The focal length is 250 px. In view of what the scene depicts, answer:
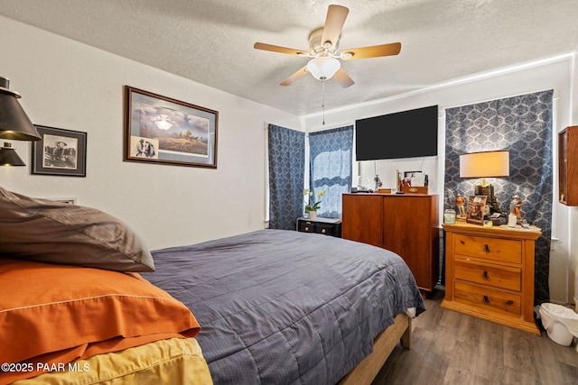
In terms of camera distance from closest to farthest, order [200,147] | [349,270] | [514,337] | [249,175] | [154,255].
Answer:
[349,270], [154,255], [514,337], [200,147], [249,175]

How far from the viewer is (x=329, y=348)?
1.06 m

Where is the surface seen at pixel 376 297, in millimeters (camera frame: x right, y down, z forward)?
(507, 614, 1458)

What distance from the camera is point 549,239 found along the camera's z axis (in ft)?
8.54

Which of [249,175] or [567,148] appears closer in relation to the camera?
[567,148]

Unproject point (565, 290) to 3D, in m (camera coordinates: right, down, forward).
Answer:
(2.81, 1.00, 2.54)

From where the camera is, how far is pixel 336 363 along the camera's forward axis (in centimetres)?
108

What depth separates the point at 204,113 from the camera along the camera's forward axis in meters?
3.26

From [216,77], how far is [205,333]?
9.66 feet

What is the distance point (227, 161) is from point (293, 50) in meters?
1.94

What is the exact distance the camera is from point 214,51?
8.14ft

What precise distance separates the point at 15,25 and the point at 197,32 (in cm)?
141

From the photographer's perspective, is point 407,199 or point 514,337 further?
point 407,199

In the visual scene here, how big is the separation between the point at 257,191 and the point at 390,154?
6.75 feet

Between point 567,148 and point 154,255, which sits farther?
point 567,148

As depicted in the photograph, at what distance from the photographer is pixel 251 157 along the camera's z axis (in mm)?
3855

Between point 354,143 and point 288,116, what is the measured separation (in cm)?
128

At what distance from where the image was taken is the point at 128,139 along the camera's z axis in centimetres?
262

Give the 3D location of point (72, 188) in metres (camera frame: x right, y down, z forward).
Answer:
(-1.98, -0.03, 2.29)

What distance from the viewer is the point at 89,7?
6.15 feet

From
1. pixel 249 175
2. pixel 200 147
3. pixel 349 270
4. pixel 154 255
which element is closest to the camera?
pixel 349 270

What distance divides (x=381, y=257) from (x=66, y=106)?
9.77 ft

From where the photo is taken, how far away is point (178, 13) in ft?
6.37
